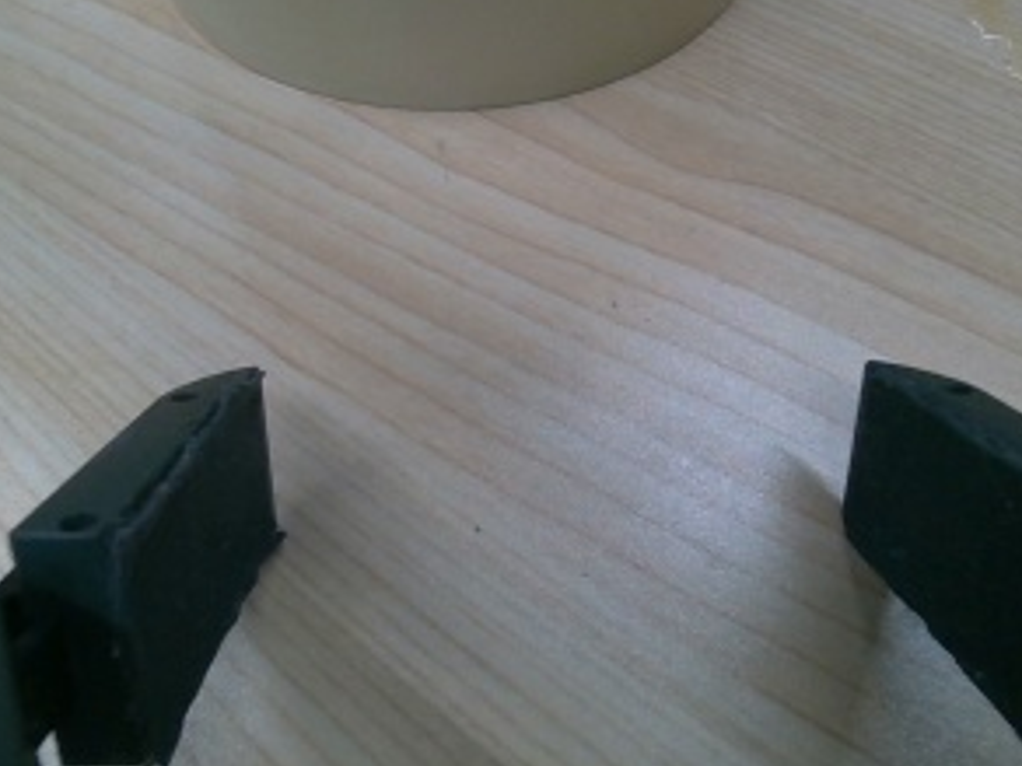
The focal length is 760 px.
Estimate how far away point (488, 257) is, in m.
0.12
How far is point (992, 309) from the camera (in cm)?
11.8
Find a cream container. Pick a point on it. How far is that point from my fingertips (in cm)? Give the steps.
Where the fingertips would meet: at (555, 411), depth ≈ 11.2 cm
Cream container: at (456, 15), depth ≈ 12.2 cm
Ahead = object depth - fingertip depth = 12.2 - 11.2 = 1.0 cm
Right of the fingertips ≈ -1.5 cm
Down from the fingertips ≈ -6.3 cm
Total distance = √(ahead² + right² + down²) = √(1.0² + (-1.5)² + (-6.3)²) = 6.6 cm
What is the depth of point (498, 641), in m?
0.09
